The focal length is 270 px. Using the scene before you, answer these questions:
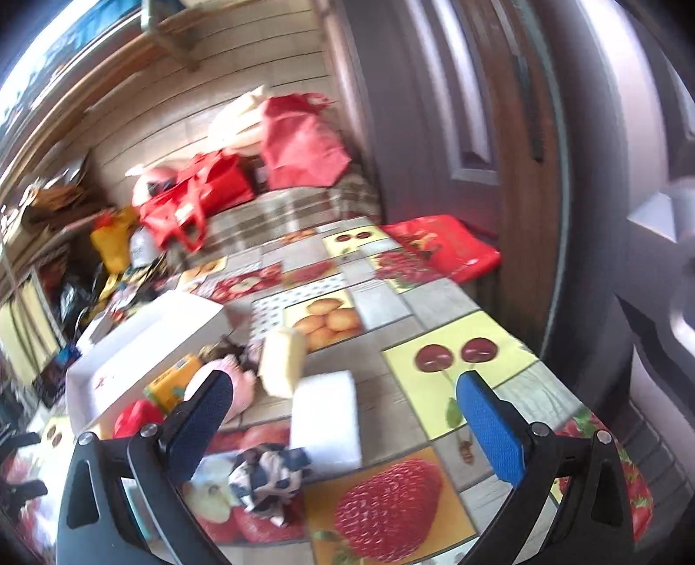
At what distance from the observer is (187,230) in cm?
74.3

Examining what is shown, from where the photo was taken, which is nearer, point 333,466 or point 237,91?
point 333,466

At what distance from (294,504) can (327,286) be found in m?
0.32

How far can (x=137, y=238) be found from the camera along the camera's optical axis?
820mm

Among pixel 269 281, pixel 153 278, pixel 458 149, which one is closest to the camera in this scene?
pixel 269 281

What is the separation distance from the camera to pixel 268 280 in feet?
1.66

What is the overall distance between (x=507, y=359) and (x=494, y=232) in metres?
0.46

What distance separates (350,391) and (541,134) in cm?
35.2

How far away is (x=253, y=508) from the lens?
11.5 centimetres

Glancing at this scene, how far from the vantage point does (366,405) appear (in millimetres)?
220

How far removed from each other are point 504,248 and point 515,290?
6.9 cm

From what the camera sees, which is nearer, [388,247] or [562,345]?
[562,345]

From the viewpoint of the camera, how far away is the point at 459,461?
150 millimetres

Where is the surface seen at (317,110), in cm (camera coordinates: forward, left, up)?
(80.2, 9.7, 66.9)

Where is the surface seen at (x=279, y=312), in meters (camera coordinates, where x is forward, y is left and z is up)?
(0.395, 0.098, -0.026)

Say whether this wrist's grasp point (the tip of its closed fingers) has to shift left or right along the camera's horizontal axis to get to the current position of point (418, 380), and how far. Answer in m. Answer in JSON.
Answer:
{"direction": "right", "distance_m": 0.066}

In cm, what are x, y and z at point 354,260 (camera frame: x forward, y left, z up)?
(49.3, -1.8, 6.4)

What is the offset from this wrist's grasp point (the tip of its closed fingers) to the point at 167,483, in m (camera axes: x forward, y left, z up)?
(-0.086, 0.045, -0.010)

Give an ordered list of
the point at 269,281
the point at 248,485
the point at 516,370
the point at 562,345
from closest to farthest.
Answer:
the point at 248,485
the point at 516,370
the point at 562,345
the point at 269,281

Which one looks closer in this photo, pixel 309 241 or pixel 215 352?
pixel 215 352

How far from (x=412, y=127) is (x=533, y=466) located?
870mm

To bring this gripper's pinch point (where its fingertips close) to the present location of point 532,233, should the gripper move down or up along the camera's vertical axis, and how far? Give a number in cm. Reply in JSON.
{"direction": "up", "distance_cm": 12.0}

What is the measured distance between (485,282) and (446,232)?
185 mm

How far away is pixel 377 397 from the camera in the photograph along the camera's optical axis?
0.736 feet

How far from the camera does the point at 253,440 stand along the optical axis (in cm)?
20.6

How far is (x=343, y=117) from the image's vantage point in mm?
823

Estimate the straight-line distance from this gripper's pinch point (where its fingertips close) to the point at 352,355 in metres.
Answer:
0.15
